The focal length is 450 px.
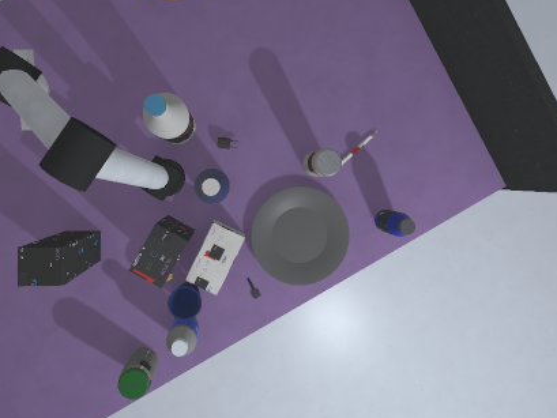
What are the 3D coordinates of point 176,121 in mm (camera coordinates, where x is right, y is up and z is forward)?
(-169, 144, 737)

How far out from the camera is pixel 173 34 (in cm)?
92.9

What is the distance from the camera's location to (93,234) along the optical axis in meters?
0.891

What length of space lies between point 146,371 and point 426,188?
2.281 ft

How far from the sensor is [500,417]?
1.841m

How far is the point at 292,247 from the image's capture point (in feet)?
3.240

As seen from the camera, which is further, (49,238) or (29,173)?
(29,173)

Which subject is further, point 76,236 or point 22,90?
point 76,236

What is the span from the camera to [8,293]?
93.2 cm

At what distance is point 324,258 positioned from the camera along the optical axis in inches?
39.07

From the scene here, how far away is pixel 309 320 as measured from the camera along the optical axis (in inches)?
67.99

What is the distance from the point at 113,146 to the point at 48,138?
0.078 metres

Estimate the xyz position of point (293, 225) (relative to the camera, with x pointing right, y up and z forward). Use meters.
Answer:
(0.032, -0.035, 0.984)

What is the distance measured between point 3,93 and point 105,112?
337mm

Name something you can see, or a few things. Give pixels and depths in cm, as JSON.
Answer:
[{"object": "cup", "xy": [184, 301], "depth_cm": 97.0}, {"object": "box", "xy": [57, 258], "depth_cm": 72.8}, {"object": "bottle", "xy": [211, 185], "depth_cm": 76.7}]

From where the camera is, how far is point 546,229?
180.6 centimetres

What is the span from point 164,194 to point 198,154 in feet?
0.493
